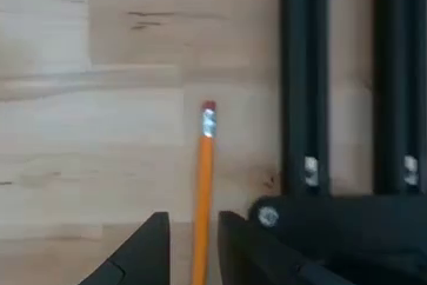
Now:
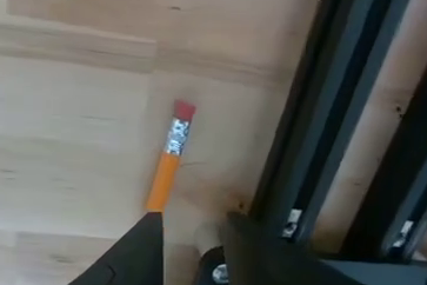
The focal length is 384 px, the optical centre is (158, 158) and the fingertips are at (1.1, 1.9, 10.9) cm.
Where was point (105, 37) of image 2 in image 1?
[148, 68]
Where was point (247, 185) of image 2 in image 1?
[272, 162]
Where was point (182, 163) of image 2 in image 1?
[217, 149]
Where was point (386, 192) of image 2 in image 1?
[382, 144]
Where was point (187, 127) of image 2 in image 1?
[214, 115]
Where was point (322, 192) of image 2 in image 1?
[324, 155]
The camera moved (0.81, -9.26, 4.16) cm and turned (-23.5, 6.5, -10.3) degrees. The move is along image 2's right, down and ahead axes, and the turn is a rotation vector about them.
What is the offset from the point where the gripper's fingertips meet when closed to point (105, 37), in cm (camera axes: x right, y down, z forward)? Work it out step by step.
Match in image 1: (148, 68)
Lens distortion: small
Without the rotation = (148, 68) rotated by (23.5, -6.5, 10.3) degrees = (133, -134)
Disparity in y = -134 − 37 = -171 px
Pixels from centre = -134 − 158 = -292 px
Depth = (focal length × move down − pixels from centre × move ahead) / disparity = (384 × (-9.26) − (-292) × 4.16) / (-171) = (-3555.84 − (-1214.72)) / (-171) = -2341.12 / (-171) = 13.7 cm
Right of the camera = (x − centre x) × depth / focal length = (105 − 158) × 13.7 / 384 = -1.9 cm
Down from the camera = (y − centre y) × depth / focal length = (37 − 158) × 13.7 / 384 = -4.3 cm
From the fingertips = (right, down, depth) − fingertips = (-1.9, -4.3, 13.7) − (1.1, 1.9, 10.9) = (-3.0, -6.2, 2.8) cm
Between the fingers? no
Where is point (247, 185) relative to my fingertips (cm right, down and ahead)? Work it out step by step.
Match in image 1: (272, 162)
Lens distortion: small
Without the rotation = (272, 162) rotated by (23.5, -6.5, 10.3) degrees = (244, 17)
Disparity in y = 17 − 185 = -168 px
Pixels from centre = 17 − 158 = -141 px
Depth = (focal length × move down − pixels from centre × move ahead) / disparity = (384 × (-9.26) − (-141) × 4.16) / (-168) = (-3555.84 − (-586.56)) / (-168) = -2969.28 / (-168) = 17.7 cm
Right of the camera = (x − centre x) × depth / focal length = (247 − 158) × 17.7 / 384 = 4.1 cm
Down from the camera = (y − centre y) × depth / focal length = (185 − 158) × 17.7 / 384 = 1.2 cm
From the fingertips = (right, down, depth) − fingertips = (4.1, 1.2, 17.7) − (1.1, 1.9, 10.9) = (3.0, -0.7, 6.8) cm
Between the fingers? no
